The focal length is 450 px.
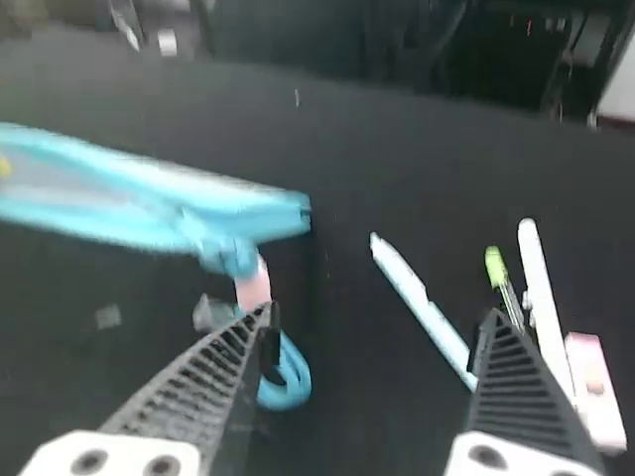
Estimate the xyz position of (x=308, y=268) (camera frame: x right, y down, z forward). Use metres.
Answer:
(-0.003, 0.025, 0.324)

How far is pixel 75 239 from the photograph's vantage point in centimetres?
36.0

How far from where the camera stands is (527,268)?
1.003 feet

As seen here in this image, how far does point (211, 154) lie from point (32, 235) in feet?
0.534

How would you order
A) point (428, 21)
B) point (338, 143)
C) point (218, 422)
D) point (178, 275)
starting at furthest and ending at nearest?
point (428, 21)
point (338, 143)
point (178, 275)
point (218, 422)

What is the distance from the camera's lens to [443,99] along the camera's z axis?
17.54 inches

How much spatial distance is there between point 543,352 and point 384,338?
92 mm

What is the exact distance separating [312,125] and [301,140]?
2.5 cm

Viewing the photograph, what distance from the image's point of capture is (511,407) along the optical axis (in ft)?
0.290

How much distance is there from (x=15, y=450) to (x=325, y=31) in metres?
0.680

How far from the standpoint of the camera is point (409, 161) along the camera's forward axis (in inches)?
15.35

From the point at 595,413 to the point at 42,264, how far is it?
381 millimetres

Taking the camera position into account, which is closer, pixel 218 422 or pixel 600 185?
pixel 218 422

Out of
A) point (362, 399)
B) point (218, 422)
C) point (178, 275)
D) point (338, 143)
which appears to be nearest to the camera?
point (218, 422)

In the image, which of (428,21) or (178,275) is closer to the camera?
(178,275)

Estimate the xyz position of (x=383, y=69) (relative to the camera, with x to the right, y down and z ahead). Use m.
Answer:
(0.125, -0.287, 0.788)

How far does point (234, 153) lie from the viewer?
0.418m

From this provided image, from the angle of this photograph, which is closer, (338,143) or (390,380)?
(390,380)

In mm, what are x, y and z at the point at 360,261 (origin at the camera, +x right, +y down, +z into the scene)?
(35, 20, 324)

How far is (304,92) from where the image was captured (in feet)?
1.562

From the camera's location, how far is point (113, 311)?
0.311 m

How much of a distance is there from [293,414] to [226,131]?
28.5cm

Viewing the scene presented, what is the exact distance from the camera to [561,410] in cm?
8.6
